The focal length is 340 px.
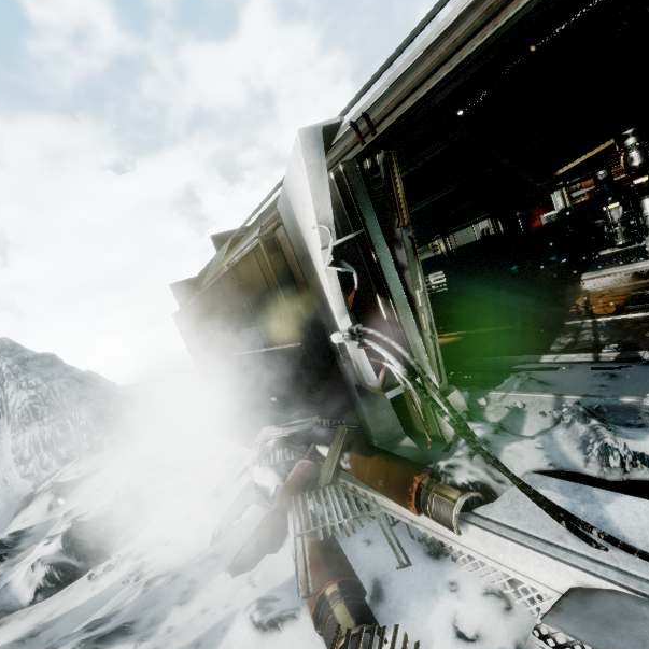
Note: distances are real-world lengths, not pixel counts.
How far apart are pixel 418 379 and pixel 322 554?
1.43 metres

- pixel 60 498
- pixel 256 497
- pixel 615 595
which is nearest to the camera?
pixel 615 595

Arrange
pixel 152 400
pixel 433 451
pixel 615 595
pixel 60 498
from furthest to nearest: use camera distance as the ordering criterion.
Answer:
pixel 152 400 > pixel 60 498 > pixel 433 451 > pixel 615 595

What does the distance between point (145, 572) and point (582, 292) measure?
8913 millimetres

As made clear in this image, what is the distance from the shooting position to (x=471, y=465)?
2.50 m

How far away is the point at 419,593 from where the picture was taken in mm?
2115

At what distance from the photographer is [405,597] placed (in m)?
2.13

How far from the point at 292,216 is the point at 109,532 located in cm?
513

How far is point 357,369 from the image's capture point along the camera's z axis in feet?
9.88

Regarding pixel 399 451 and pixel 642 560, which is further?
pixel 399 451

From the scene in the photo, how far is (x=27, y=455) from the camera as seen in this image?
32.7 ft

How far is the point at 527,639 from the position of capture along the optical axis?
1.71 meters

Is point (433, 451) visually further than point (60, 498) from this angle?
No

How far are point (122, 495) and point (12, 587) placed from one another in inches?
72.3

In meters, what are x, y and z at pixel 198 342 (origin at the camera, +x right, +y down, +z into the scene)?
(-3.30, 0.49, 9.06)

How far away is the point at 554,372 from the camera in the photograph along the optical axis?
15.1 feet

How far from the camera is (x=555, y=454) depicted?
245cm

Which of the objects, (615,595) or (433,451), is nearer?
(615,595)

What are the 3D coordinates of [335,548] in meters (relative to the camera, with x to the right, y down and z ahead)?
(0.08, 1.66, 2.51)

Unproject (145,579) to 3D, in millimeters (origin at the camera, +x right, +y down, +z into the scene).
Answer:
(-1822, 2606, 3487)

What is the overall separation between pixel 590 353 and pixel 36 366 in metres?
15.9

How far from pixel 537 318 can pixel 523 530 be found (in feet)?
19.0

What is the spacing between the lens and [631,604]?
1459mm
